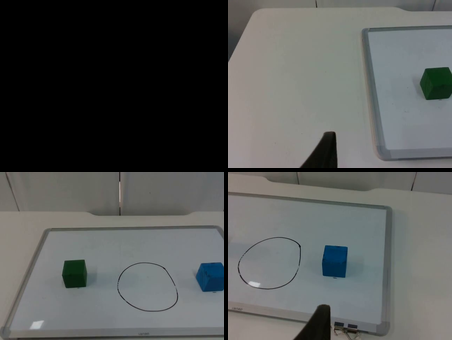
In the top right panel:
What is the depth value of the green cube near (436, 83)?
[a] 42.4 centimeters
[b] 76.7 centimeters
a
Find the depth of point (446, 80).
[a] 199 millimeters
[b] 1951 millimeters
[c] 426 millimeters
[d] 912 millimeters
c
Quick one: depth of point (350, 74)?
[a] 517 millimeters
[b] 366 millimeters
a
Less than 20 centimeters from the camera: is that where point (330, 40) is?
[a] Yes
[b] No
b
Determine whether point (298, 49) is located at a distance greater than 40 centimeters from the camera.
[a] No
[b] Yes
b
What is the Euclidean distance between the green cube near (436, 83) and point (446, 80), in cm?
2.0 centimeters
